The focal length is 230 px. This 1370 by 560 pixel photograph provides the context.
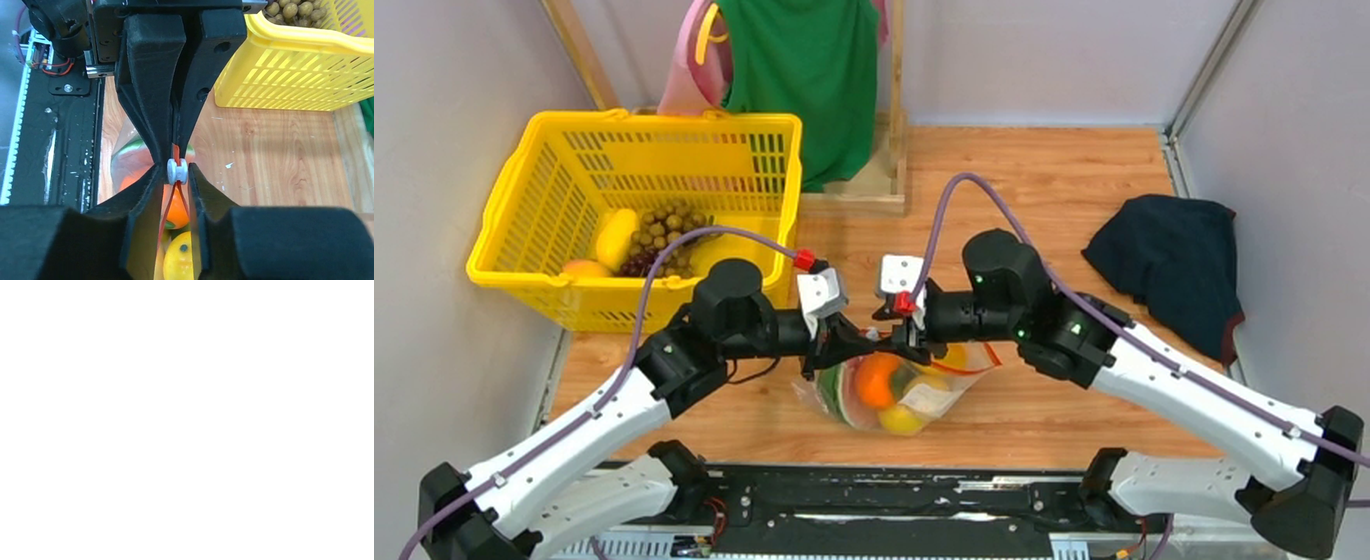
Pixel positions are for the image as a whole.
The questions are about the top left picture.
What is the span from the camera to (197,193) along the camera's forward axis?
0.09 meters

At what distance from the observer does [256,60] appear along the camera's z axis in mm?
264

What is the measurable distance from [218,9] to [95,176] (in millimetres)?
345

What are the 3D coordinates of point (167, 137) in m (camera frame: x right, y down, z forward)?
(-0.011, 0.000, 0.137)

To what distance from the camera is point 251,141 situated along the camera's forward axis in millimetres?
434

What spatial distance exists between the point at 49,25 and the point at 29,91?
13.9cm

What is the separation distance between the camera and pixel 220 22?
0.303ft

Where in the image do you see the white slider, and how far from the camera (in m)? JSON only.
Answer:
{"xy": [176, 171], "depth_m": 0.133}

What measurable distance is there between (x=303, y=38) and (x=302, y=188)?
0.30m

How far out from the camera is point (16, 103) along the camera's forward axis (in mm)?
387

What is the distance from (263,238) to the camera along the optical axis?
0.100 feet

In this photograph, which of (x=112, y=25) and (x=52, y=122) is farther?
(x=52, y=122)

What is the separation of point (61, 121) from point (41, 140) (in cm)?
4.5

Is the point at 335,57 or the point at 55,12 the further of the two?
the point at 55,12

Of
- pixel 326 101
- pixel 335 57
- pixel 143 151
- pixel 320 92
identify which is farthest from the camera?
pixel 326 101

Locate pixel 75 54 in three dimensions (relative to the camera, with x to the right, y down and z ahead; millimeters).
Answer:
(-194, -149, 400)

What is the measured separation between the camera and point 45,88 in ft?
1.31

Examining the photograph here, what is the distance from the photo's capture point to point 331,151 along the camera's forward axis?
17.81 inches
